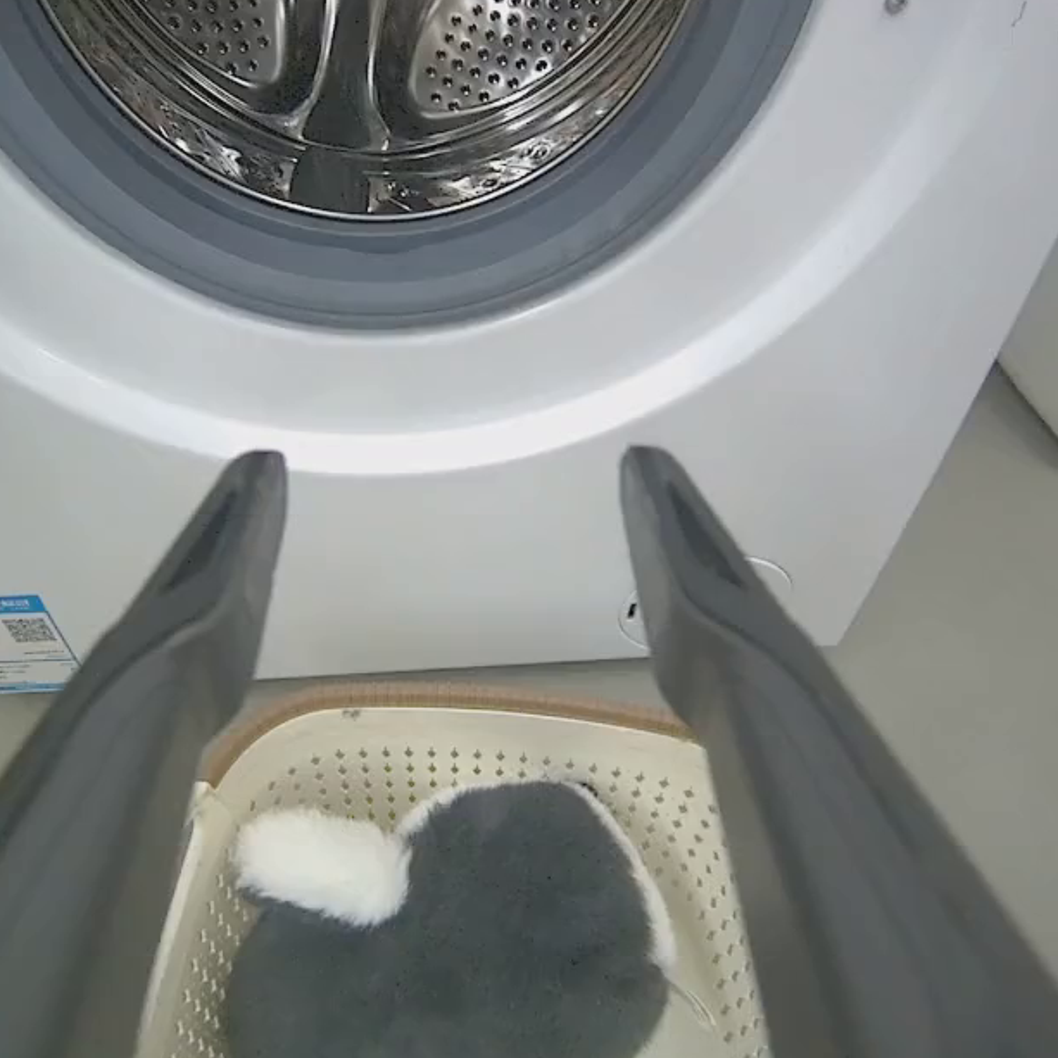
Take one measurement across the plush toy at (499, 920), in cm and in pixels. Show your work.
Actual size ≈ 20.2 cm
Edge pixels: (252, 920), (670, 920)
Size in the image = 670 - 252 = 418 px
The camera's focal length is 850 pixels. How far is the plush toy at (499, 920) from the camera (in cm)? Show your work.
Distance = focal length × actual size / size in the image = 850 × 20.2 / 418 = 41.1 cm
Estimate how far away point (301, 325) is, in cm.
41.1
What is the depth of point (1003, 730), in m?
0.584
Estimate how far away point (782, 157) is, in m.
0.363
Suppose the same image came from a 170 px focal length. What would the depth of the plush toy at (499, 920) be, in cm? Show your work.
Distance = focal length × actual size / size in the image = 170 × 20.2 / 418 = 8.2 cm
